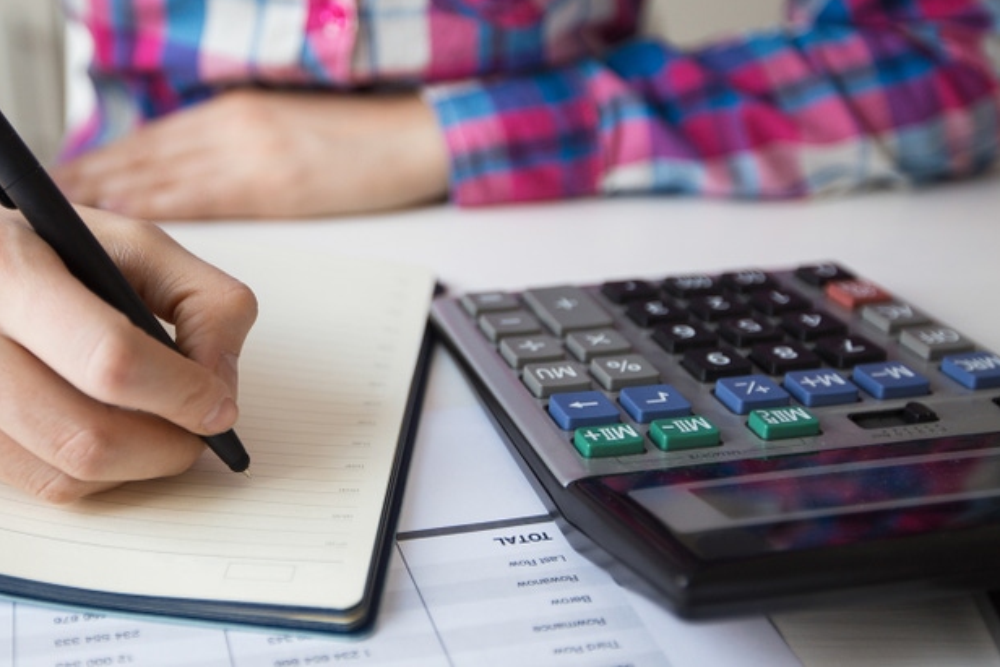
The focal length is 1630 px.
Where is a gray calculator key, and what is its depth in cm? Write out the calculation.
Position in the image: (567, 309)
Edge pixels: (525, 297), (609, 322)
Apparent span = √((609 − 525)² + (322 − 297)²) = 88 px
Real span ≈ 2.3 cm
Depth = focal length × real span ÷ apparent span = 1630 × 2.3 ÷ 88 = 42.6 cm
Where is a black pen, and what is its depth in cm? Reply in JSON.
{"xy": [10, 166], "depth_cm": 33.7}
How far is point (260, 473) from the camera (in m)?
0.37
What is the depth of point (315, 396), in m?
0.40
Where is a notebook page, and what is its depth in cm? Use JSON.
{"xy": [210, 512], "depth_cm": 35.2}
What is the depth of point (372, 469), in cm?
37.0
